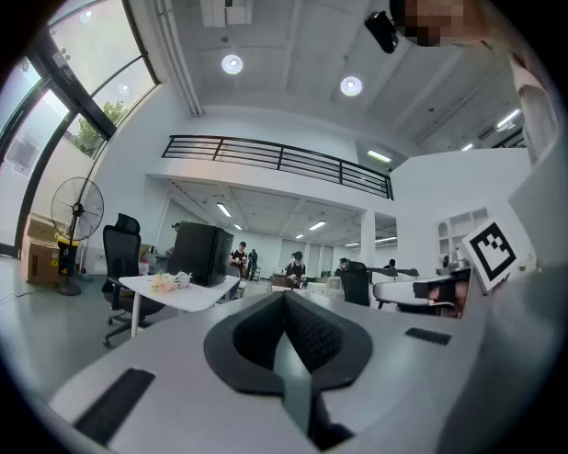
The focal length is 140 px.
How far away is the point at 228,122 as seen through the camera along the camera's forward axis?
3206 millimetres

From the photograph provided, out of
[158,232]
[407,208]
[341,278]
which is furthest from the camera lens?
[158,232]

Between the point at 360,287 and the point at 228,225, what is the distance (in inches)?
249.08

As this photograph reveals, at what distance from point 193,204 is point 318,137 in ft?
16.162

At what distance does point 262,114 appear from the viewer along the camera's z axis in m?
3.336

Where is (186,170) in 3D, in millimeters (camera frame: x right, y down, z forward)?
(-2157, -1243, 2537)

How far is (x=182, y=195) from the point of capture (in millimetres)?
3937

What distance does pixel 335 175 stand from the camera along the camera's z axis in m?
3.212

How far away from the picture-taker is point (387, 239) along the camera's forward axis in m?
4.933

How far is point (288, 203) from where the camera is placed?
3.747 meters

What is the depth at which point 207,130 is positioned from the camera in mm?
3069

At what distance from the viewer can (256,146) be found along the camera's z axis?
10.051ft

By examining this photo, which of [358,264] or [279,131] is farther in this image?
[279,131]

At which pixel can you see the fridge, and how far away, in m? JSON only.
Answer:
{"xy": [199, 254], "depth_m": 0.991}

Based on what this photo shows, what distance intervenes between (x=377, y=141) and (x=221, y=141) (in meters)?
4.666

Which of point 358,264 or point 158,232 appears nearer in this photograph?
point 358,264

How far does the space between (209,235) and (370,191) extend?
3992 mm

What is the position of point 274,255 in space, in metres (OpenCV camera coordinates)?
(-0.495, 1.486, 6.977)
